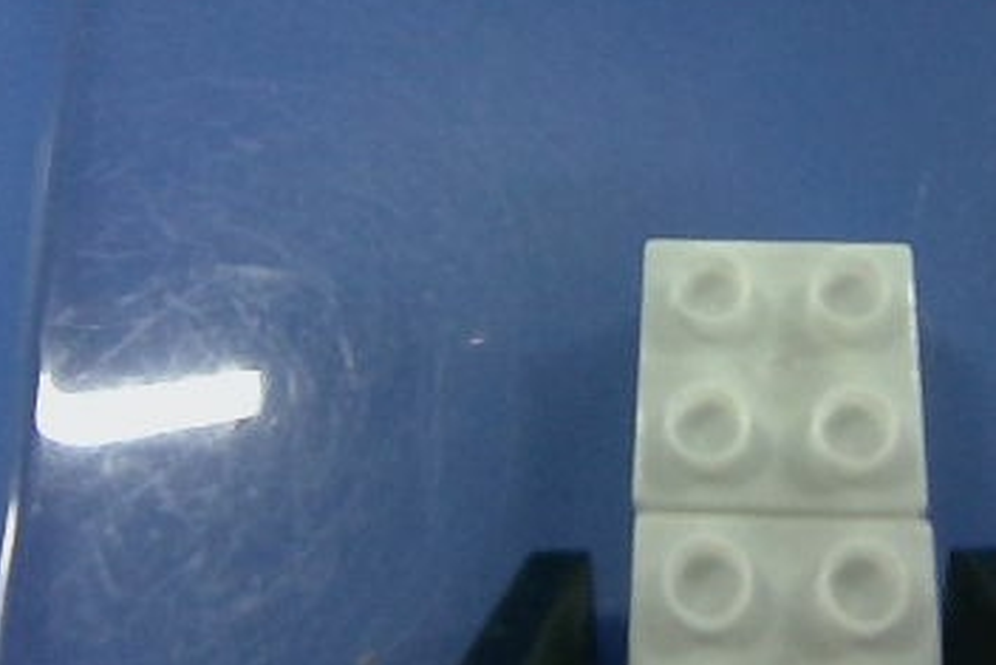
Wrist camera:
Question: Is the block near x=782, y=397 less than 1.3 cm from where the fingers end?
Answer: No.

